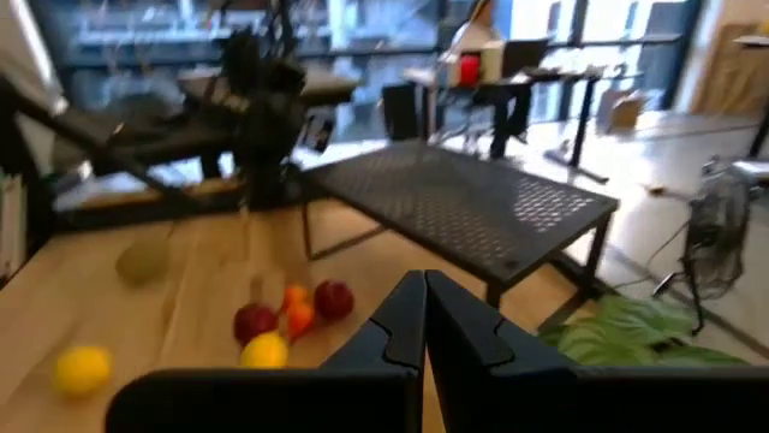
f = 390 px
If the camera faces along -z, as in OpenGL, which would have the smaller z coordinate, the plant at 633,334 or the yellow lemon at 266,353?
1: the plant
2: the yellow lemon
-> 2
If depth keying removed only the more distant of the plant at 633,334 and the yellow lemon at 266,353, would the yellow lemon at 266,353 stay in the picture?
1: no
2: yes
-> 1
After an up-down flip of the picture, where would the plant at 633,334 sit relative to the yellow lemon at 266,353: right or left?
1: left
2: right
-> 2
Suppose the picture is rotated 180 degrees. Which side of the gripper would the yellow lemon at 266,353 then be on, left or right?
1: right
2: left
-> 1
